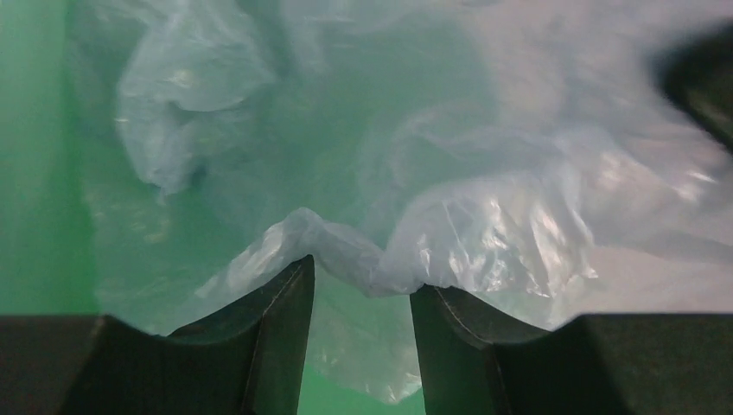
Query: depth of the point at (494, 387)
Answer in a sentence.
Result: From the viewpoint of this photo, the point at (494, 387) is 0.054 m away.
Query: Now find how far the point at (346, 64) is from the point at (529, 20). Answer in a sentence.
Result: The Euclidean distance from the point at (529, 20) to the point at (346, 64) measures 0.089 m.
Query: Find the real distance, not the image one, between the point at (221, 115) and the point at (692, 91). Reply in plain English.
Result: Straight-line distance, the point at (221, 115) to the point at (692, 91): 0.172 m.
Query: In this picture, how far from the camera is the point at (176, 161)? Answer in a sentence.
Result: In camera coordinates, the point at (176, 161) has a depth of 0.177 m.
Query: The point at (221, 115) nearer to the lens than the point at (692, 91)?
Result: No
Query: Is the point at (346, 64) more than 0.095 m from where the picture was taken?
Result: Yes
